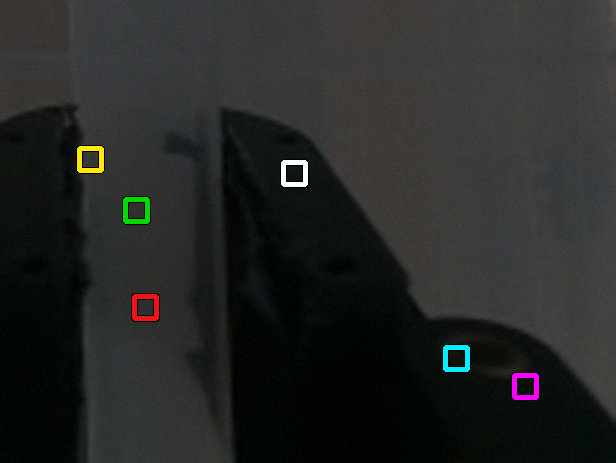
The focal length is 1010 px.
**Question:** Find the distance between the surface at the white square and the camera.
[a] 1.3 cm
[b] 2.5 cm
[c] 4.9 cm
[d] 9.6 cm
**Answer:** [d] 9.6 cm

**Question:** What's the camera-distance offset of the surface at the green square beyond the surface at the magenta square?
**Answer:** 2.2 cm

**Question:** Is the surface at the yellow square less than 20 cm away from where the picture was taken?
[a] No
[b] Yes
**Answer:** [b] Yes

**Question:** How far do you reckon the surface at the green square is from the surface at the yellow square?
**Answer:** 0.7 cm

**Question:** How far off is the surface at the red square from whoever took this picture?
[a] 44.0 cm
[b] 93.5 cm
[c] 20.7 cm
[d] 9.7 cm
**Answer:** [d] 9.7 cm

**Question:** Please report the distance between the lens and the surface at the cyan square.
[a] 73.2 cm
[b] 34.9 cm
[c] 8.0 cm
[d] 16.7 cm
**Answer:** [c] 8.0 cm

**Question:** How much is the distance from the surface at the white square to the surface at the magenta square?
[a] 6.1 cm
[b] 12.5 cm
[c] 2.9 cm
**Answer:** [c] 2.9 cm

